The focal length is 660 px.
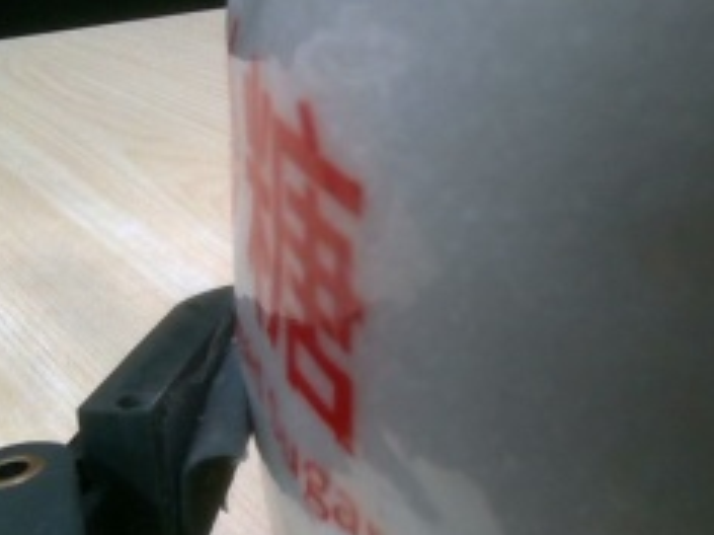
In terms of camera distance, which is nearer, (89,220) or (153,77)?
(89,220)

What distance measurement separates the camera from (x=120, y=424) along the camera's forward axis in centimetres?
7.1

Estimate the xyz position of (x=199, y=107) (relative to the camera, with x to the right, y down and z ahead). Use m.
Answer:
(-0.094, -0.096, 0.408)

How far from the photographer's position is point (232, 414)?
83 millimetres

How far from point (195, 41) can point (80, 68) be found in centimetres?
9.6

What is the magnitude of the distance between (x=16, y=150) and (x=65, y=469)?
13.10 inches

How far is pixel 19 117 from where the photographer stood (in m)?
0.40

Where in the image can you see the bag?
(679,250)

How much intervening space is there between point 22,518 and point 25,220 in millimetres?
256

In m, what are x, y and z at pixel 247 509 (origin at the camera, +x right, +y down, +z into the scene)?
(-0.026, 0.058, 0.159)

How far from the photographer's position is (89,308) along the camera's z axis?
0.768 ft

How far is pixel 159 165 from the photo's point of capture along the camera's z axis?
1.104 ft

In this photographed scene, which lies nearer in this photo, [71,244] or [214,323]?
[214,323]

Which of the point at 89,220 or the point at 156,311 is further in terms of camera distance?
the point at 89,220

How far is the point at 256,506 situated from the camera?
160 mm

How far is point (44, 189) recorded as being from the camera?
317mm

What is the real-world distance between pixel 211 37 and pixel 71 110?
0.18 metres

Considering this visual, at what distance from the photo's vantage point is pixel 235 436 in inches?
3.14
